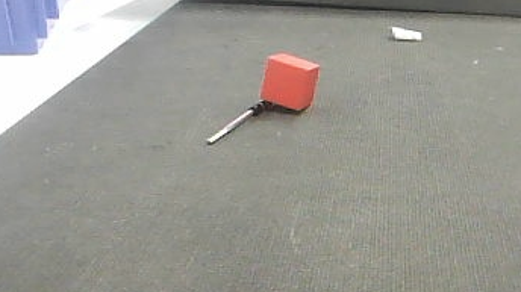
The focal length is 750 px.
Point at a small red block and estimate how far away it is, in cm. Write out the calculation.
Pixel: (291, 77)
Endpoints: (284, 106), (295, 57)
Span in pixels = √((295 - 284)² + (106 - 57)²) = 50 px
Physical span ≈ 4.0 cm
Distance from the camera = focal length × physical span / span in pixels = 750 × 4.0 / 50 = 60.0 cm
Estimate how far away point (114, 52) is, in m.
0.766
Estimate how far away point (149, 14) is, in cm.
106.0
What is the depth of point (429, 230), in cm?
43.8
